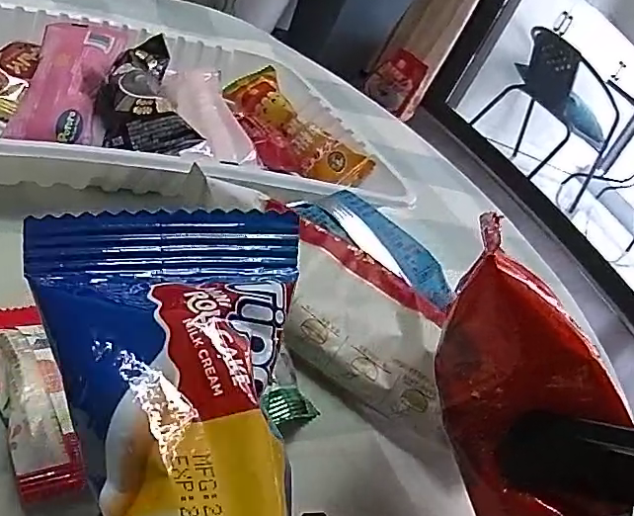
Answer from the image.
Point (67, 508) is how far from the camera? About 154 mm
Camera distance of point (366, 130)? About 561 mm
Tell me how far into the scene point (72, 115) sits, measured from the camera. About 282 mm
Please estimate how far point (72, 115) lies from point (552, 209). About 2491 mm
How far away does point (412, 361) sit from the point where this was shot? About 237 mm
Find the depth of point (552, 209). About 2496 mm
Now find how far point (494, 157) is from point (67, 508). About 2717 mm
